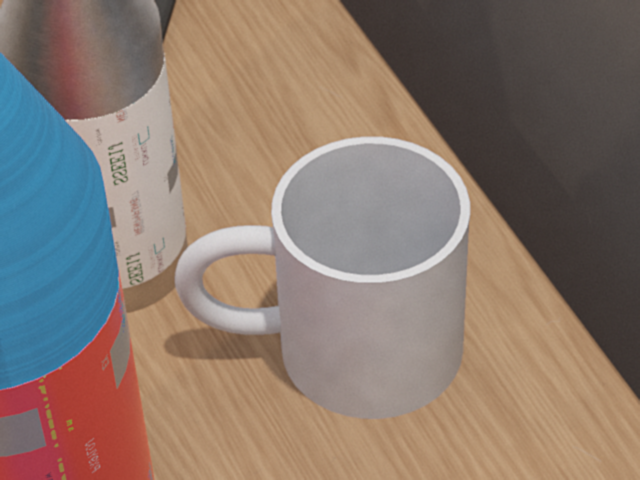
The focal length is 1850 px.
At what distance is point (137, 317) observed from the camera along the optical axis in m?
0.714

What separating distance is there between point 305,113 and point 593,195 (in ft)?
0.428

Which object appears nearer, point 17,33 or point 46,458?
point 46,458

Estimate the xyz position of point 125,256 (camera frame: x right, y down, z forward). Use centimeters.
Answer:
(-7.3, 0.6, 69.2)

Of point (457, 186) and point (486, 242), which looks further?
point (486, 242)

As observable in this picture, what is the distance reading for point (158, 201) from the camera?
0.684 meters

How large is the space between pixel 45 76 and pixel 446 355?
0.576 feet

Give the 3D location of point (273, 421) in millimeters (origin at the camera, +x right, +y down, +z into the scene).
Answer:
(-17, 67, 680)

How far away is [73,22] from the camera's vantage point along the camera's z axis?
0.615 meters

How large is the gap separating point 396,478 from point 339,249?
0.310ft

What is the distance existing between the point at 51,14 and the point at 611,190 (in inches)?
10.92

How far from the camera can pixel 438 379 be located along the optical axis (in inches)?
26.65

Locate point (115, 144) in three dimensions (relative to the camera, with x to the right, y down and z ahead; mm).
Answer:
(-72, -34, 649)

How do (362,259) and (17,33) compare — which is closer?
(17,33)

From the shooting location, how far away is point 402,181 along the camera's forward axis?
676 mm

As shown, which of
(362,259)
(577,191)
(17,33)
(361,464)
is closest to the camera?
(17,33)

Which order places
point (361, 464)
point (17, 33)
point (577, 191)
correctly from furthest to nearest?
1. point (577, 191)
2. point (361, 464)
3. point (17, 33)

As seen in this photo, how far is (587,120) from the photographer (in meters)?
0.782

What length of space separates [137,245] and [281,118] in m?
0.120

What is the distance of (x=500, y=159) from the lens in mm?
887

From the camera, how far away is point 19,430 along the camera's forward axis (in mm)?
519

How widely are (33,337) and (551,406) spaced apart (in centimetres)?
24.9

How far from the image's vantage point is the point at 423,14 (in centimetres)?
91.3
